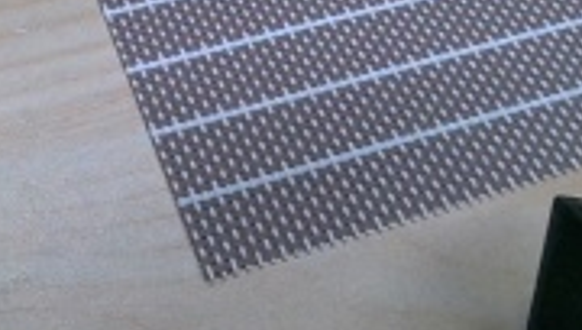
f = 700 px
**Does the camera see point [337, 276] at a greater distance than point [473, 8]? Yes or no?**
No.

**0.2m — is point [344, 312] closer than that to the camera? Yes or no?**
Yes.

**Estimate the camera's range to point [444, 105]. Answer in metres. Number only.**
0.12

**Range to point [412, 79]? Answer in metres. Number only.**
0.12

